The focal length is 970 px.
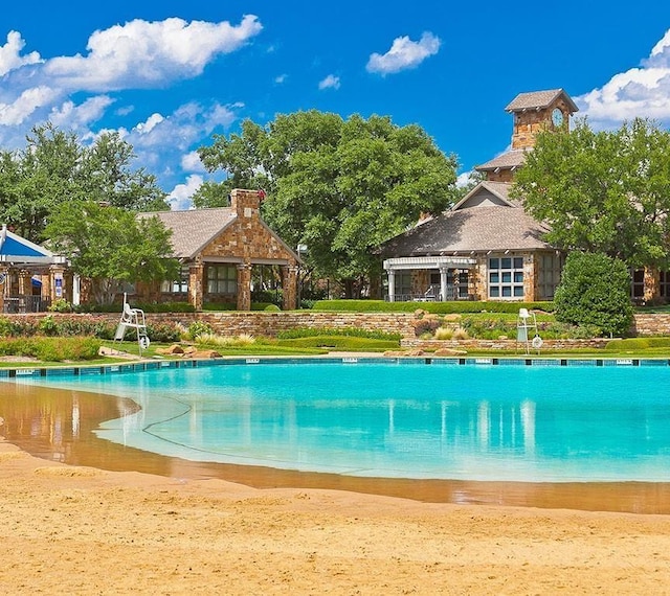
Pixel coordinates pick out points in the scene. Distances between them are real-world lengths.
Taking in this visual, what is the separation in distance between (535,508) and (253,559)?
3.98 m

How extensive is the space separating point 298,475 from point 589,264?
3084 centimetres

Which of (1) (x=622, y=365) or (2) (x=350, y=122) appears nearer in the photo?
(1) (x=622, y=365)

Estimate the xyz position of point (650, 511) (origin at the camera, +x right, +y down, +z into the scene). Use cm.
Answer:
(360, 244, 1107)

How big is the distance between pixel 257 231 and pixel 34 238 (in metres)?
19.4

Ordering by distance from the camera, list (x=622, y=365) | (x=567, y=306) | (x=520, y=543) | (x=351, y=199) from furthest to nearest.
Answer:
(x=351, y=199), (x=567, y=306), (x=622, y=365), (x=520, y=543)

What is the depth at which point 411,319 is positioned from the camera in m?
44.6

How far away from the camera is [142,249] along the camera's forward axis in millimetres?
43562

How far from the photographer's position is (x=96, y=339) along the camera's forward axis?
36.0 metres

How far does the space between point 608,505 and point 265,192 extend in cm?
4892

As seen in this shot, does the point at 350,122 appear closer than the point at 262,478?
No

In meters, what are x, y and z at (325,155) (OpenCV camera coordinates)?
(-0.55, -7.85, 53.41)

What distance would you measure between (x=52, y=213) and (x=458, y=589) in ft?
145

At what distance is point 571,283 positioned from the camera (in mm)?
42000

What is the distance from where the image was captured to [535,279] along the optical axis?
4838 cm

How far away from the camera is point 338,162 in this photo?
5269 cm

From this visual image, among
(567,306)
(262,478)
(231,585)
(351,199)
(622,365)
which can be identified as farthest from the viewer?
(351,199)

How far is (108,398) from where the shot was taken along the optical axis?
78.1ft

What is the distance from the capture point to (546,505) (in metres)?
11.5

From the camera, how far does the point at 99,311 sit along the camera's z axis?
43844mm

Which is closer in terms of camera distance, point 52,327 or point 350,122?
point 52,327

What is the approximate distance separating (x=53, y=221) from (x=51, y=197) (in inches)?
672

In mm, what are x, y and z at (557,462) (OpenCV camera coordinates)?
(3406, 2524, 14875)
